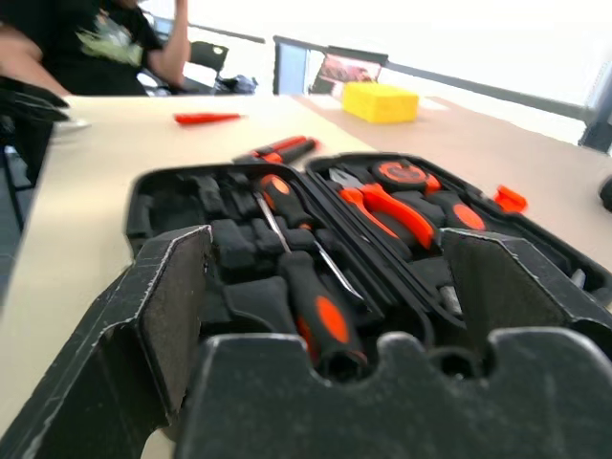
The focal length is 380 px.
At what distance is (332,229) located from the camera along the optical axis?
27.1 centimetres

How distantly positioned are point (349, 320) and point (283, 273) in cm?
5.1

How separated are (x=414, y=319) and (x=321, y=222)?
10.8cm

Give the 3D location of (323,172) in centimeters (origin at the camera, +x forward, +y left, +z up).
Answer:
(38.0, -2.1, 5.4)

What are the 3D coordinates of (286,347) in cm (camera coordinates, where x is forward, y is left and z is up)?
(5.1, 0.2, -1.6)

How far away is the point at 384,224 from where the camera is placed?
294 millimetres

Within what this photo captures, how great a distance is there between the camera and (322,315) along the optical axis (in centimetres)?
19.2

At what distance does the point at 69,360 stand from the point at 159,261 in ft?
0.07

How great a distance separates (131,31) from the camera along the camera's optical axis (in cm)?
99.1

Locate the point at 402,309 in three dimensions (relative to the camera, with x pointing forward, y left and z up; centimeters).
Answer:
(20.4, -5.4, -4.5)

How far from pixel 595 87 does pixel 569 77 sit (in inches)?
2.03

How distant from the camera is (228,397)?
4.4 centimetres

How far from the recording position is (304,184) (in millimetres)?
324

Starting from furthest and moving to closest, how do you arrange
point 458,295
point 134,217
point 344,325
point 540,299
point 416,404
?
point 134,217
point 344,325
point 458,295
point 540,299
point 416,404

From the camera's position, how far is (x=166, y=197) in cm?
31.8

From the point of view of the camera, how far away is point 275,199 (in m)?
0.31

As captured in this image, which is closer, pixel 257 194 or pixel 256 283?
pixel 256 283

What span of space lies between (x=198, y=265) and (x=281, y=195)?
218mm

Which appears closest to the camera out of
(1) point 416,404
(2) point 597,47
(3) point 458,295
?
(1) point 416,404

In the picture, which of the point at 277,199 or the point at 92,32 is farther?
the point at 92,32

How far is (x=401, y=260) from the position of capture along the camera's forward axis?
0.761ft

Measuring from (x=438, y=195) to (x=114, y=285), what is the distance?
31.2 cm

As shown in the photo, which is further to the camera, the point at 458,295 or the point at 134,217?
the point at 134,217
